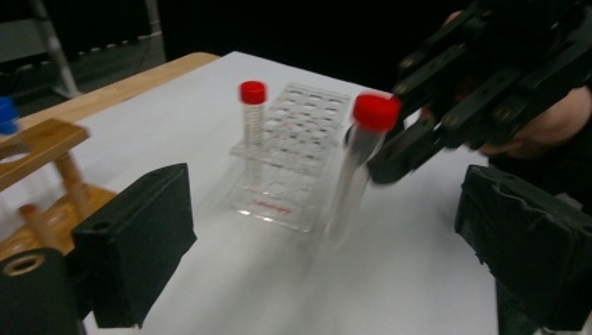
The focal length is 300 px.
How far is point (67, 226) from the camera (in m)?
0.245
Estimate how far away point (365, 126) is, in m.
0.142
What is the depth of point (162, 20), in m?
1.338
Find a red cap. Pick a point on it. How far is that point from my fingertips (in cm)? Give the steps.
Where the fingertips would meet: pixel (323, 185), depth ~ 11.2 cm
Red cap: pixel (377, 106), depth ~ 13.7 cm
Ahead = object depth - fingertip depth = 13.7 - 11.2 = 2.5 cm
Right of the fingertips ~ 2.7 cm
Down from the fingertips ~ -3.4 cm
Straight-line distance = sqrt(ahead**2 + right**2 + down**2) = sqrt(2.5**2 + 2.7**2 + (-3.4)**2) = 5.0 cm
